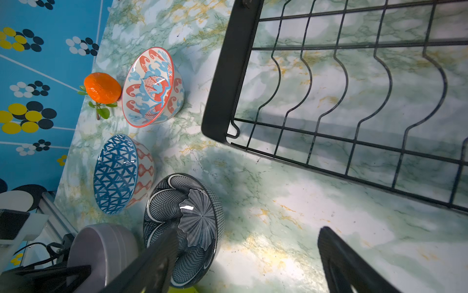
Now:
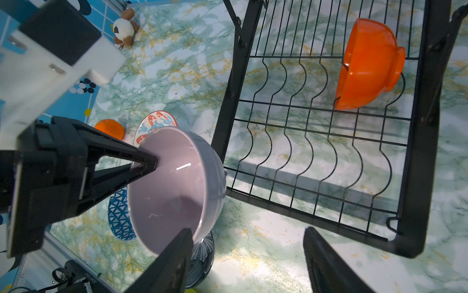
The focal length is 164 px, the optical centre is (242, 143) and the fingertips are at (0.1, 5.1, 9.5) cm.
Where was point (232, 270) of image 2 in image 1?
[246, 266]
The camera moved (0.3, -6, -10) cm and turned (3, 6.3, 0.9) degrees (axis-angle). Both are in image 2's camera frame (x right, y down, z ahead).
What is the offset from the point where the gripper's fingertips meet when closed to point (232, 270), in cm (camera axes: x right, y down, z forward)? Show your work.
Same point in image 1: (246, 266)
Lens distortion: small, but non-square pixels can throw off triangulation
Depth ≈ 29.4 cm
Right of the camera ≈ -1.9 cm
Down from the camera ≈ 21.3 cm
Offset = (right, down, depth) − fingertips = (-1.9, 21.3, 29.4) − (0.1, 5.1, 9.5) = (-2.0, 16.2, 19.9) cm
Is that point where the fingertips would close? no
